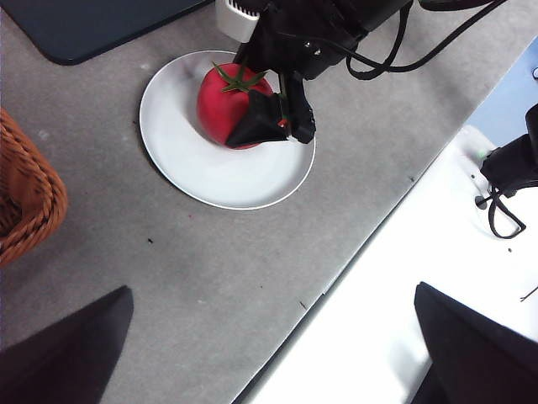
Prompt: My fingers vs the wicker basket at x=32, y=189: how far apart, left to right? Reply in plain English.
Response: The horizontal offset in the image from the tool tip to the wicker basket is 18.1 centimeters left.

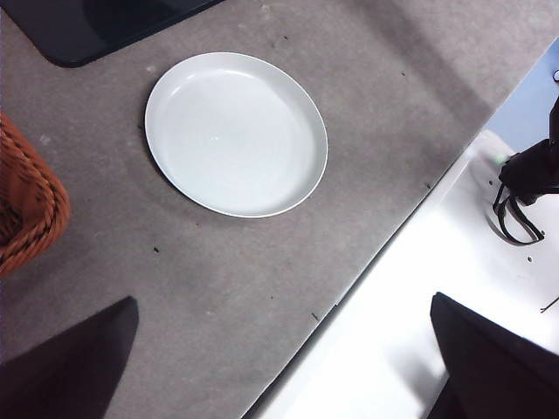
Prompt: My fingers vs the plate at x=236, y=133: how far apart, left to right? Reply in plain English.
Response: The horizontal offset in the image from the tool tip to the plate is 5.3 centimeters left.

